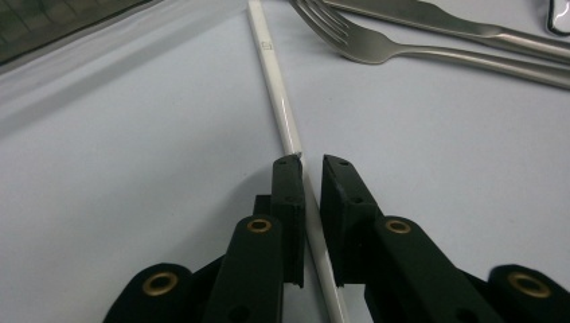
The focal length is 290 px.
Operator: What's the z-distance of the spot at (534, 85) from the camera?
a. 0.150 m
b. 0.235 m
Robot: a
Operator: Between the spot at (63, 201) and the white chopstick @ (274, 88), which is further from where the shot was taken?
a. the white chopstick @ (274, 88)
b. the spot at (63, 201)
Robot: a
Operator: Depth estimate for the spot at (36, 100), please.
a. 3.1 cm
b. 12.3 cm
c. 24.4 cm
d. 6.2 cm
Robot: b
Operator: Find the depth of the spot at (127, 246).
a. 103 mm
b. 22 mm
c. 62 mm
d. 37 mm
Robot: a
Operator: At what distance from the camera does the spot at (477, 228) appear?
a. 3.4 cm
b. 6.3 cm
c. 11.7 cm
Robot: c
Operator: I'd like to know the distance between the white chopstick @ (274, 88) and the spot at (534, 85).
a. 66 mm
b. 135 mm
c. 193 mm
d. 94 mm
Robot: b
